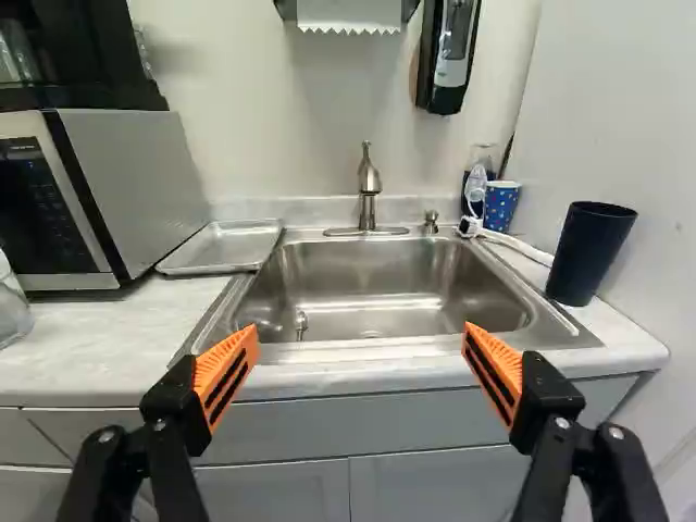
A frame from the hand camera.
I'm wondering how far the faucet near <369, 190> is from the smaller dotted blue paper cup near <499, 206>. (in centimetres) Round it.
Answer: That's roughly 36 centimetres.
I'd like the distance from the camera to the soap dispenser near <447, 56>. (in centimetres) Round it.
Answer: Estimated at 61 centimetres.
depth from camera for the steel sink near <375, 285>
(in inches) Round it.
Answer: Approximately 32 inches.
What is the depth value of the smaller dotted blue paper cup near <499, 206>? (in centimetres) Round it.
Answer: The camera is 71 centimetres from the smaller dotted blue paper cup near <499, 206>.
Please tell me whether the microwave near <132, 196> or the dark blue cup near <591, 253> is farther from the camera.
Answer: The microwave is the farther one.
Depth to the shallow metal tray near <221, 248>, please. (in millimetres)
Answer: About 692 millimetres.
